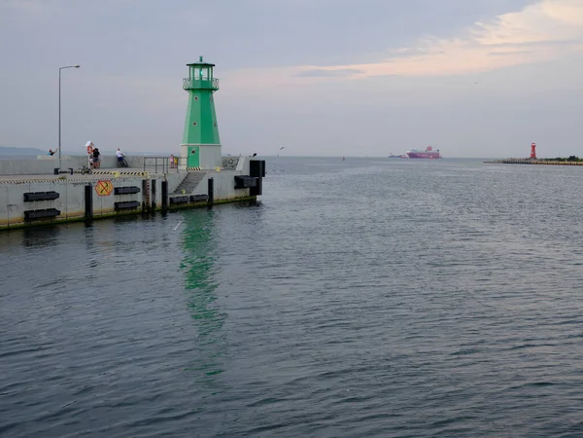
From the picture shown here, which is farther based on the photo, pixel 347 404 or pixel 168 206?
pixel 168 206

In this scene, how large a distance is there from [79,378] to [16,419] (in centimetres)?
216

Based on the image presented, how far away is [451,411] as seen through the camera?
12.9 metres

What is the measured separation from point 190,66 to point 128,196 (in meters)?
19.3

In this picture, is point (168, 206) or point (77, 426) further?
point (168, 206)

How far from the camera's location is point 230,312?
20.1m

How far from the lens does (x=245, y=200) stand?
2371 inches

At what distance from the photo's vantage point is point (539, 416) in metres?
12.7

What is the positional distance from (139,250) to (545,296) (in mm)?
18749

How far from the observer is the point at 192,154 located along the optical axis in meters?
58.0

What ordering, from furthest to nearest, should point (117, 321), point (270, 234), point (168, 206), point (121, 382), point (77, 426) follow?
point (168, 206)
point (270, 234)
point (117, 321)
point (121, 382)
point (77, 426)

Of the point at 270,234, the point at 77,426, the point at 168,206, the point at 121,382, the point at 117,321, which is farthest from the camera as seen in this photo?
the point at 168,206

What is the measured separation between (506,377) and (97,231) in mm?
27844

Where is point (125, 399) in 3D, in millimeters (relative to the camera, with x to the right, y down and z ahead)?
(-3410, 3710, 13125)

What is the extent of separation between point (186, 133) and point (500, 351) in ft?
151

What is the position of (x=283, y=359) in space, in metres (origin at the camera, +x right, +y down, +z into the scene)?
(-0.20, 3.45, 15.66)

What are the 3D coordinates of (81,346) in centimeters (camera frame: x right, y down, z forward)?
(-541, 326, 1641)

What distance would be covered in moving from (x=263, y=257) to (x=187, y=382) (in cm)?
1627

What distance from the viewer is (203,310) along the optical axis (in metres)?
20.3

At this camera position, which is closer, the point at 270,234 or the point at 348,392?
the point at 348,392

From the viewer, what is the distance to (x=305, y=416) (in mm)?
12523

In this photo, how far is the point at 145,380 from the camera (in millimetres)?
14203

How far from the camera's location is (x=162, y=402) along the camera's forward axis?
43.0 feet
